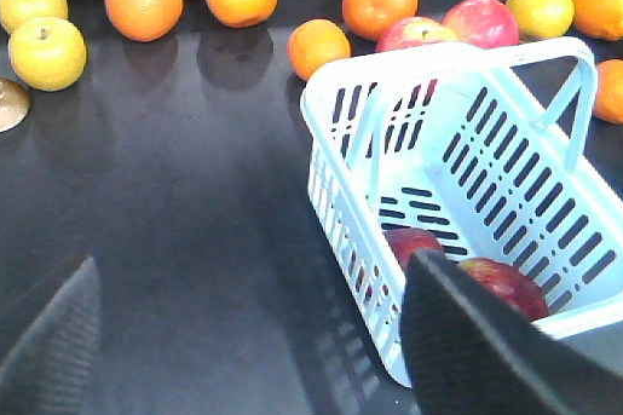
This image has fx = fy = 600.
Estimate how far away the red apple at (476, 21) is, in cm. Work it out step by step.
True size ≈ 8.1 cm
Edge pixels: (442, 21), (515, 21)
Size in pixels = 515 - 442 = 73 px
Distance = focal length · true size / size in pixels = 600 · 8.1 / 73 = 66.6 cm
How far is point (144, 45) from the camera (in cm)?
74.3
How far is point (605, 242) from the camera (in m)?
0.431
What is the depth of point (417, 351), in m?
0.111
